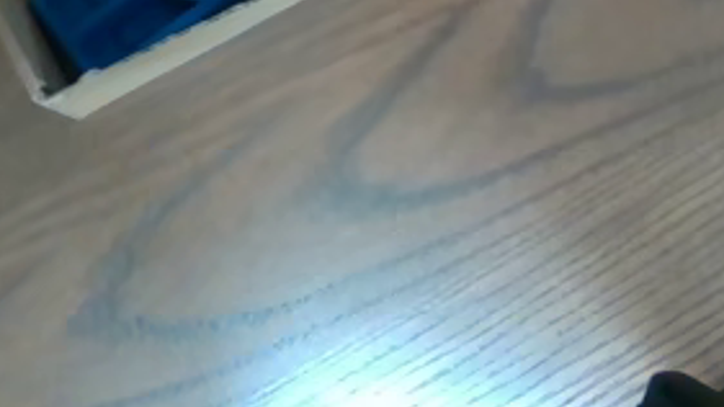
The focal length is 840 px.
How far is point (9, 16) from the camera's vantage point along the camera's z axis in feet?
0.89

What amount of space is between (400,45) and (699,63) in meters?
0.14

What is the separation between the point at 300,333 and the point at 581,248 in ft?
0.42

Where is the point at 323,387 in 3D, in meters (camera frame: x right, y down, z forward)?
(-0.018, 0.077, 0.365)

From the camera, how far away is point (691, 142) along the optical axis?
393mm

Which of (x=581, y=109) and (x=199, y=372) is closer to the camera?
(x=199, y=372)

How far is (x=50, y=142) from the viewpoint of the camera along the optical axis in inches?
13.38

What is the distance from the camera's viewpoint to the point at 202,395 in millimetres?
356

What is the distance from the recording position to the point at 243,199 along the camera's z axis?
35.6cm

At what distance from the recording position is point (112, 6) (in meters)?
0.32

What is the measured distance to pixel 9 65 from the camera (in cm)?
33.5

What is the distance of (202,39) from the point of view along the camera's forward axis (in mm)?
286

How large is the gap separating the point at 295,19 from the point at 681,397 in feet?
0.94

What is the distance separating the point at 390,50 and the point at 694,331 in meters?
0.18

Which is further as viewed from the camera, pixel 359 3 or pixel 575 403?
pixel 575 403

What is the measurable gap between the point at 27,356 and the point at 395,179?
173mm

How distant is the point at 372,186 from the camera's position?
366 millimetres

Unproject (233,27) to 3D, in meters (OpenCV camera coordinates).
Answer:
(-0.046, -0.063, 0.292)

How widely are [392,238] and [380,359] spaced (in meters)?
0.05

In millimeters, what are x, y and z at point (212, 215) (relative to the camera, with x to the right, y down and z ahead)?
(-64, 5, 354)

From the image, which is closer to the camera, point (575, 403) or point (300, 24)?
point (300, 24)
